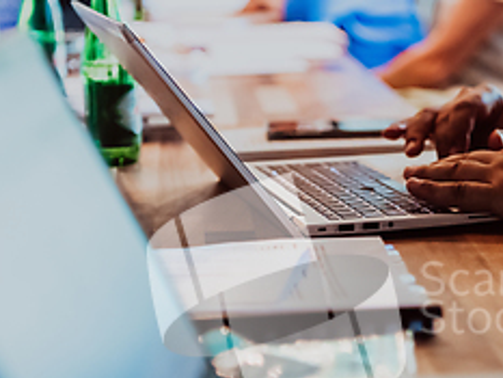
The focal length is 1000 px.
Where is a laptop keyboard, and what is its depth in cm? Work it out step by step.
Position in the image: (346, 191)
Edge pixels: (257, 169), (439, 212)
Size in pixels = √((439 - 257)² + (212 - 169)²) = 187 px
True size ≈ 19.0 cm
Depth = focal length · true size / size in pixels = 1000 · 19.0 / 187 = 101.6 cm
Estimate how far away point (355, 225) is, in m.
0.919
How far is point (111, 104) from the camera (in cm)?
123.8
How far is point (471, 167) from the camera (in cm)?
96.4
